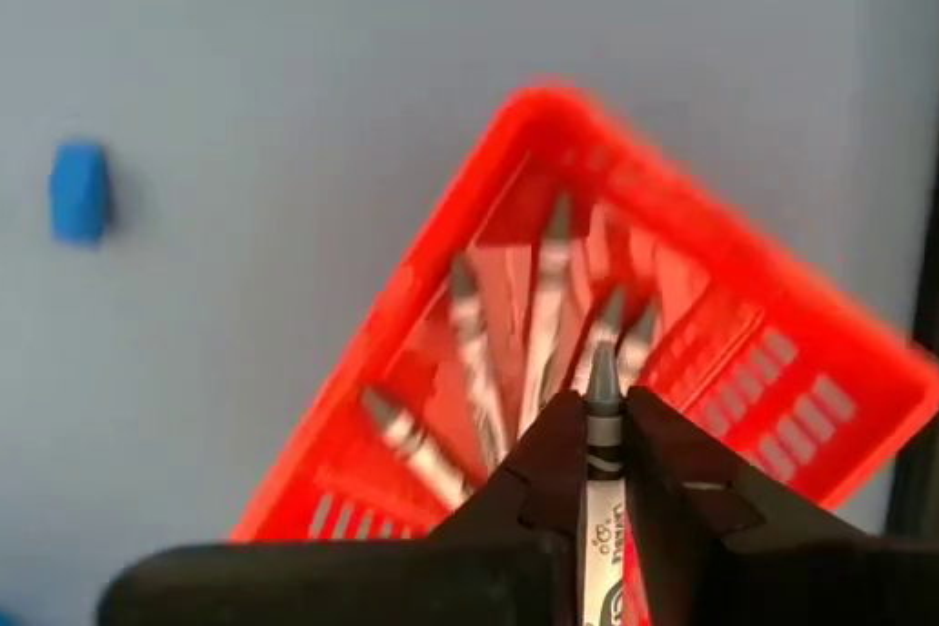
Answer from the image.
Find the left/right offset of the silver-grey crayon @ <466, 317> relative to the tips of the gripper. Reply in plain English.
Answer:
To line the gripper up with the silver-grey crayon @ <466, 317>, it needs to move 1.3 inches to the left.
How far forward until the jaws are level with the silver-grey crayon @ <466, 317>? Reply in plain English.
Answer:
For the fingertips to be even with the silver-grey crayon @ <466, 317>, the arm must advance 2.2 inches.
